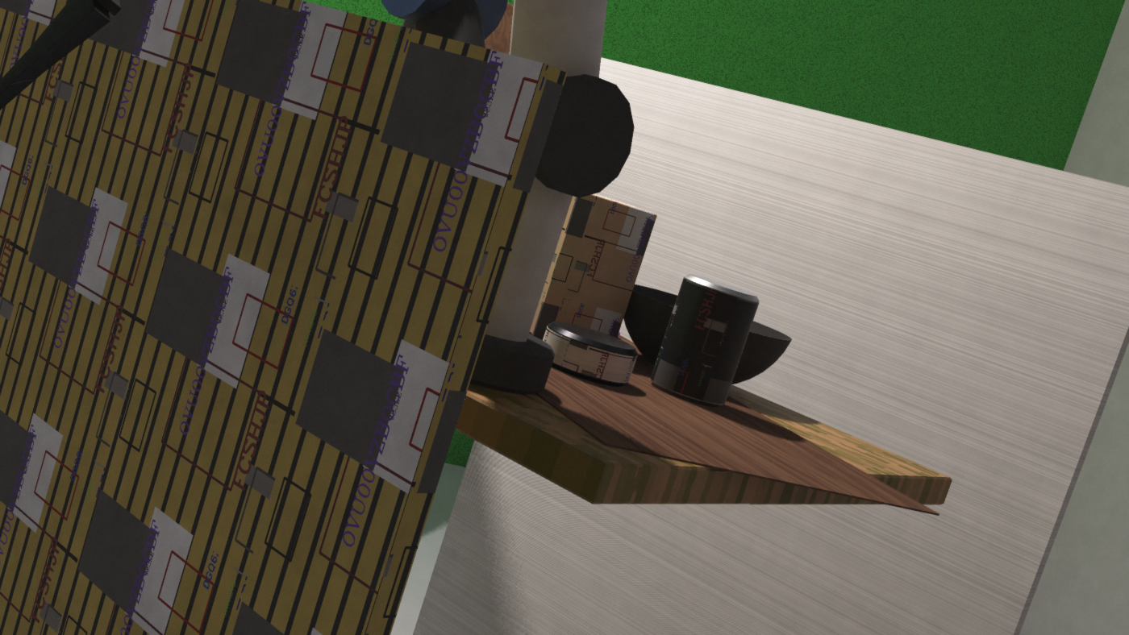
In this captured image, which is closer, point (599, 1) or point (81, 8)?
point (81, 8)

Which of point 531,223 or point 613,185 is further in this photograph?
point 613,185

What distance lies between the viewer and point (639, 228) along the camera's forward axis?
4.327 feet

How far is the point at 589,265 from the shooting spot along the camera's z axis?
1308 mm

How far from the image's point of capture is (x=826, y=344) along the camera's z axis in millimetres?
1712

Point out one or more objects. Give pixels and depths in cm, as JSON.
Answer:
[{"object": "can", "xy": [704, 341], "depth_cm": 119.4}]

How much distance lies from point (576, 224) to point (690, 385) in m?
0.21

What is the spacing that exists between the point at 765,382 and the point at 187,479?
3.502 feet

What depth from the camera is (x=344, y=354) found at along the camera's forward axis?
745 millimetres

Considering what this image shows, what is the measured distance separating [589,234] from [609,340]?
0.17 meters

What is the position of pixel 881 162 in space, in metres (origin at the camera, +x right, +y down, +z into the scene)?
(0.411, -0.201, 1.691)

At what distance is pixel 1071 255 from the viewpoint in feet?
5.00

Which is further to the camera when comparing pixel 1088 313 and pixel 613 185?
pixel 613 185

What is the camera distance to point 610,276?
4.328 ft

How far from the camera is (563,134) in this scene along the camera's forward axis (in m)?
0.94

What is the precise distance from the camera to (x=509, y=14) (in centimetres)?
279.9

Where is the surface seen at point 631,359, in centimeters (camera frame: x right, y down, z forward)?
(5.9, 3.7, 115.1)

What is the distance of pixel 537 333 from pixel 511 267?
341mm
